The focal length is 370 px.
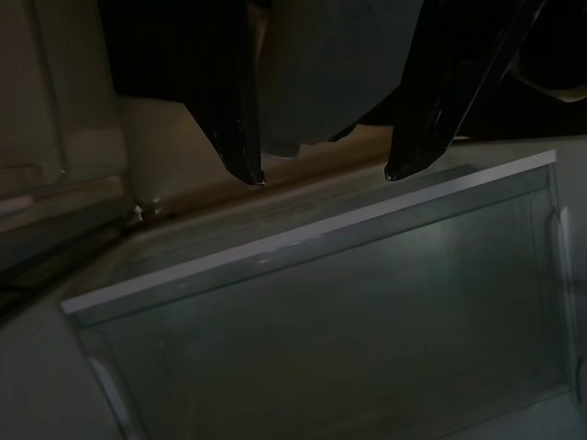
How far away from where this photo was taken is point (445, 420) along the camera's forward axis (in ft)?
1.266

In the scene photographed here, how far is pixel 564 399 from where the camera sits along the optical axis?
383mm

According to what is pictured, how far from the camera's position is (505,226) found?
0.344 metres

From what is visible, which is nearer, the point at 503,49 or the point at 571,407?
the point at 503,49

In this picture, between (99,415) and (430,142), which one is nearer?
(430,142)

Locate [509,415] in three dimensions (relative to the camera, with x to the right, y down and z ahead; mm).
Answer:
(229, 200, 383)

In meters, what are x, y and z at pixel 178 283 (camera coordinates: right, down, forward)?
(-0.094, 0.048, 0.304)

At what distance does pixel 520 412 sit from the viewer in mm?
384

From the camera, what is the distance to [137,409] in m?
0.329

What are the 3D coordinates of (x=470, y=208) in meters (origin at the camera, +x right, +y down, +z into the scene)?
(0.161, -0.016, 0.329)

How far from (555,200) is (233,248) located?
292mm

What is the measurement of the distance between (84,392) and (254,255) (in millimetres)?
170

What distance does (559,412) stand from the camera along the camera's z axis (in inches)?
15.05

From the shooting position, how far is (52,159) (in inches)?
11.32

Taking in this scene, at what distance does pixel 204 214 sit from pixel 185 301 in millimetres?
236

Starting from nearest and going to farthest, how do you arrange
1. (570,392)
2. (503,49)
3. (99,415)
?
(503,49)
(99,415)
(570,392)

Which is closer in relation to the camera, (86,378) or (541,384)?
(86,378)

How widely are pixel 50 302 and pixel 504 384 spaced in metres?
0.439

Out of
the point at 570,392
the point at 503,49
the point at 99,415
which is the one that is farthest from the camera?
the point at 570,392

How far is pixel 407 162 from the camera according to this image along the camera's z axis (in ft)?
0.301

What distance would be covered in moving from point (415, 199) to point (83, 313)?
0.289 meters

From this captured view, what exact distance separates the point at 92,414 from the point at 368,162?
1.536 ft

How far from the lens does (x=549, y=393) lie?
1.263 ft
